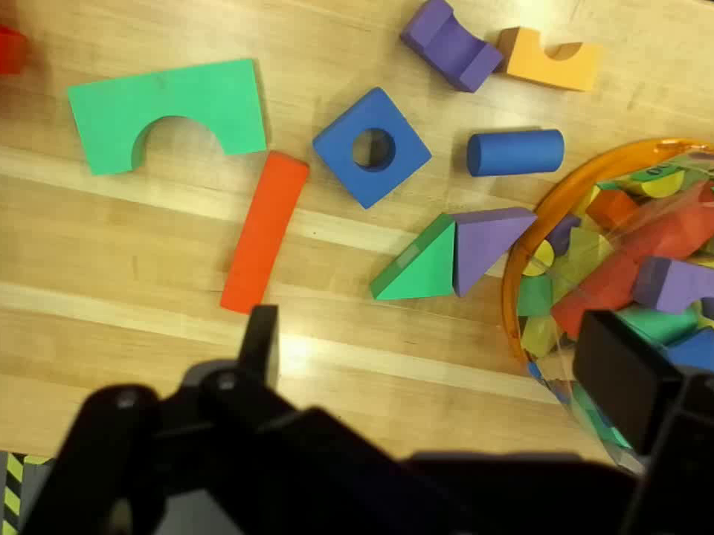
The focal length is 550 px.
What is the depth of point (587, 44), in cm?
45.6
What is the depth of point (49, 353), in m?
0.556
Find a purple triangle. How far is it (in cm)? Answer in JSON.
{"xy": [489, 241], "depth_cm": 50.1}
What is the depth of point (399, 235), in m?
0.534
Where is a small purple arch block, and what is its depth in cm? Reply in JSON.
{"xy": [451, 47], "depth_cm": 45.9}
